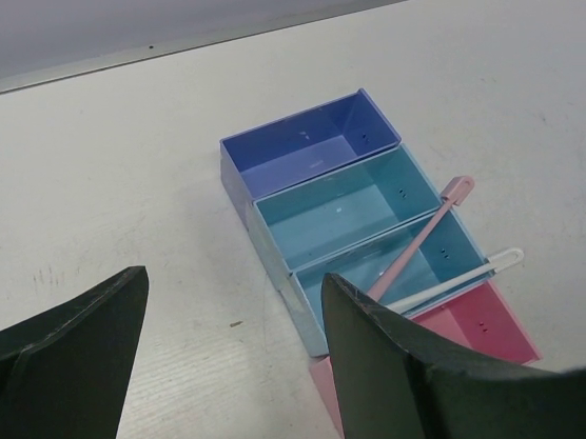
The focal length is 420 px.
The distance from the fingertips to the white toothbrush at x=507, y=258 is twelve inches.
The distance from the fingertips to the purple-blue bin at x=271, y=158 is thirteen inches.
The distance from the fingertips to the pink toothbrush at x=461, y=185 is twelve inches.
